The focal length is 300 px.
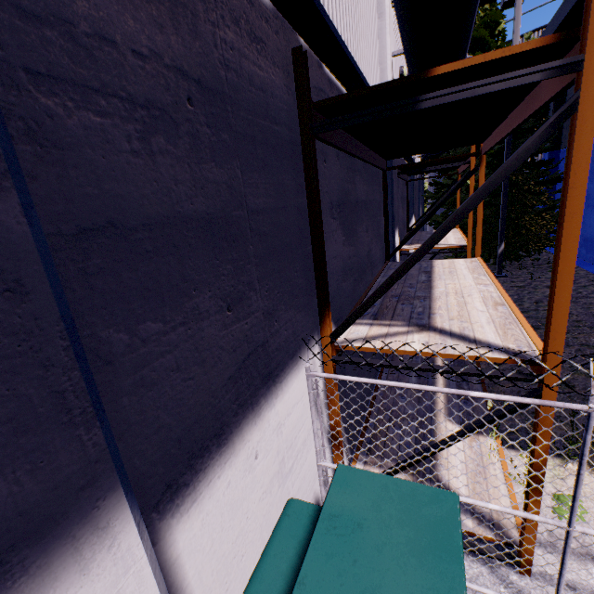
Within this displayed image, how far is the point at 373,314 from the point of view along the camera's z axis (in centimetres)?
377

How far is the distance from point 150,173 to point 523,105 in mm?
3644

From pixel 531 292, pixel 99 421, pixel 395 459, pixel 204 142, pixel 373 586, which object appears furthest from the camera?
pixel 531 292

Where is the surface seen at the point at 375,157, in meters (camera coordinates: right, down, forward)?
(1.36, -2.41, 5.13)

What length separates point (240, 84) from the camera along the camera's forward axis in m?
1.79

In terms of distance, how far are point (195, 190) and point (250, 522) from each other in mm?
2043

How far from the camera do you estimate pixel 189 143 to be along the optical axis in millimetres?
1417

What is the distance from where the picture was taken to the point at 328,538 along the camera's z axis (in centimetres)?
190

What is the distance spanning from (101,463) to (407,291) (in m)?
4.31

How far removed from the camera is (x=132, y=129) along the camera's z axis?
1147 mm

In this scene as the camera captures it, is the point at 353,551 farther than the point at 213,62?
Yes

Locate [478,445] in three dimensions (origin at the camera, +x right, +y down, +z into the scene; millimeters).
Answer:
(2503, 2055, 4098)

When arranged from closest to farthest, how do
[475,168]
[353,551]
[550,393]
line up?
[353,551]
[550,393]
[475,168]

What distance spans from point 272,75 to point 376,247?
4.35m

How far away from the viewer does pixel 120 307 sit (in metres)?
1.11

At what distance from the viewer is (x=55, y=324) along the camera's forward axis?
29.0 inches

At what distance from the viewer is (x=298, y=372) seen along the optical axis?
2588mm

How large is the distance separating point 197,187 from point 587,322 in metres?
10.1

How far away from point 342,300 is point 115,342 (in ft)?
9.94

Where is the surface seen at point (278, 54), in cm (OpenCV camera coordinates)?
(-13, -181, 221)

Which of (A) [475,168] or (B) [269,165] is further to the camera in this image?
(A) [475,168]

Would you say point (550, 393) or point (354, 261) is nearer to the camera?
point (550, 393)

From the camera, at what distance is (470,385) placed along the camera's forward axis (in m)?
5.39
